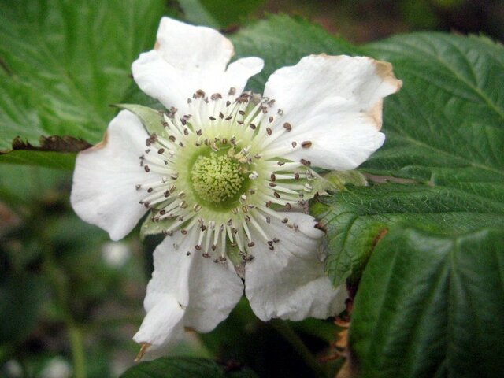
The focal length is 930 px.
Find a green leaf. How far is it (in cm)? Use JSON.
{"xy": [285, 44], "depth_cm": 11.5}
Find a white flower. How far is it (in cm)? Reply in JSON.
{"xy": [231, 176], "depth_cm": 10.4}
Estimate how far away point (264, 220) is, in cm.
10.2
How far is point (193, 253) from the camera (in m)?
0.101
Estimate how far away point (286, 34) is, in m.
0.117
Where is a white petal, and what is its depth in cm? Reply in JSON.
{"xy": [332, 107], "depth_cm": 9.9}
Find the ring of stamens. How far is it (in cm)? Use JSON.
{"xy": [223, 175], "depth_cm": 10.4}
